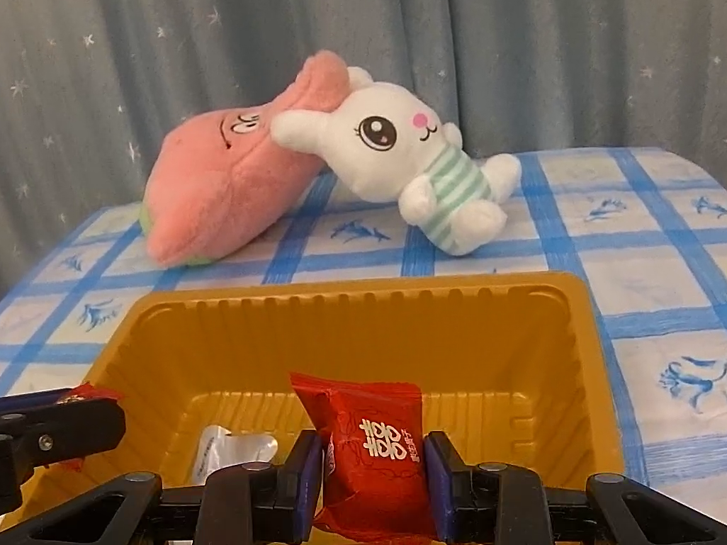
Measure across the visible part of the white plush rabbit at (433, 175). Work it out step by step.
Physical span ≈ 15.3 cm
Opposite edges: (332, 111), (506, 221)
Apparent span = √((506 − 332)² + (221 − 111)²) = 206 px
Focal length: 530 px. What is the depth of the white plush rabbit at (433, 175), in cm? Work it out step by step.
Depth = focal length × physical span ÷ apparent span = 530 × 15.3 ÷ 206 = 39.4 cm
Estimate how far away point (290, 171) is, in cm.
43.6
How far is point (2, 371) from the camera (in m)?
0.40
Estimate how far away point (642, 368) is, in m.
0.29
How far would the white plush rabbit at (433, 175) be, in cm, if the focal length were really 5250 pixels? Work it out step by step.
Depth = focal length × physical span ÷ apparent span = 5250 × 15.3 ÷ 206 = 389.9 cm
